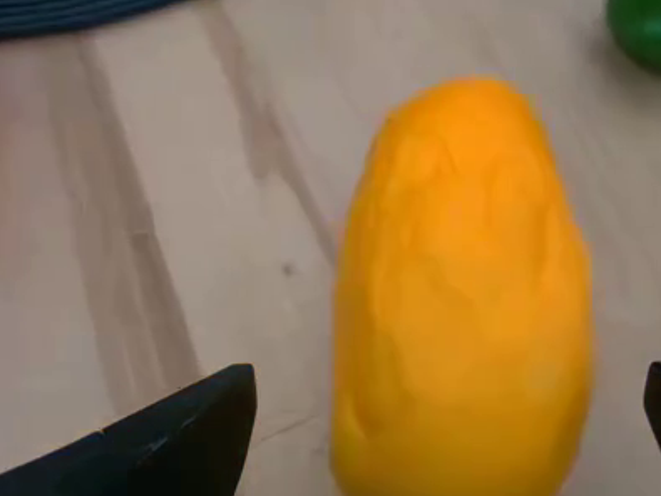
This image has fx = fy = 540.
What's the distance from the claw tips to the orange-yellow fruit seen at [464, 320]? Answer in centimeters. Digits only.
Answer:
1.7
